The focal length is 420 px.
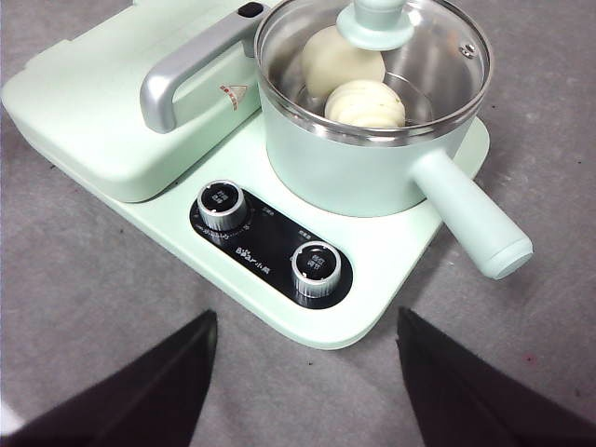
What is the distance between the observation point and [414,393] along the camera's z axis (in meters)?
0.106

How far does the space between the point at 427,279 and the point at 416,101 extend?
145 millimetres

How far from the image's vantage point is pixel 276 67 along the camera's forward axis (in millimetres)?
305

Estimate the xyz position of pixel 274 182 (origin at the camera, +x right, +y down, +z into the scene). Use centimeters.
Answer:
(-2.5, -3.1, 33.4)

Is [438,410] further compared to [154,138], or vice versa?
[154,138]

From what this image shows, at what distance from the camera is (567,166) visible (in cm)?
41.5

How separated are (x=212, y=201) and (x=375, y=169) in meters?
0.115

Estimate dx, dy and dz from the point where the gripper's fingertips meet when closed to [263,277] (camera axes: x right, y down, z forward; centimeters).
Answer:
(-3.0, 0.8, 16.4)

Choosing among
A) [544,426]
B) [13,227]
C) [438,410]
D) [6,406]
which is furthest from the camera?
[13,227]

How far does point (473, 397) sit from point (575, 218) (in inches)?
14.79

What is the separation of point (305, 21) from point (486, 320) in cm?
26.9

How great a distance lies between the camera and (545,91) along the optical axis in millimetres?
473

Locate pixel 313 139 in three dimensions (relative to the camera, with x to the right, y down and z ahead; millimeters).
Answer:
(5, -51, 260)

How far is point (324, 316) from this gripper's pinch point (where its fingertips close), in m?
0.152

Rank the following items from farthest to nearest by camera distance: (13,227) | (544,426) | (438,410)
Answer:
(13,227) > (438,410) > (544,426)

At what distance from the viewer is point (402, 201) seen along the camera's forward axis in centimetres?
30.5

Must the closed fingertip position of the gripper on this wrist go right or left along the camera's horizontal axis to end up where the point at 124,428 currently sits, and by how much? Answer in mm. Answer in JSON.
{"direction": "left", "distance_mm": 32}

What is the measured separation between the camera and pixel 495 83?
1.576 ft

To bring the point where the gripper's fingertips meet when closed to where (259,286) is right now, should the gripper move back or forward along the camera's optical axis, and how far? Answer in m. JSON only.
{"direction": "forward", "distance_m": 0.160}

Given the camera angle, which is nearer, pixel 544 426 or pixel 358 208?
pixel 544 426

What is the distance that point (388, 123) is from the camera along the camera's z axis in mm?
289

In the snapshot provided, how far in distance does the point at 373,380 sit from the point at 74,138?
11.10 inches

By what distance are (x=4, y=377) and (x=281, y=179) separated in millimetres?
248

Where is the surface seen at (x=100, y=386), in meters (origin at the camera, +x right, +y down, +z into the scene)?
(-0.039, 0.031, 0.081)

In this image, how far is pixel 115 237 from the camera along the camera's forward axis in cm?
36.5

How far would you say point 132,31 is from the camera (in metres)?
0.383

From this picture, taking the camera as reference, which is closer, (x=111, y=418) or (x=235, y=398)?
(x=111, y=418)
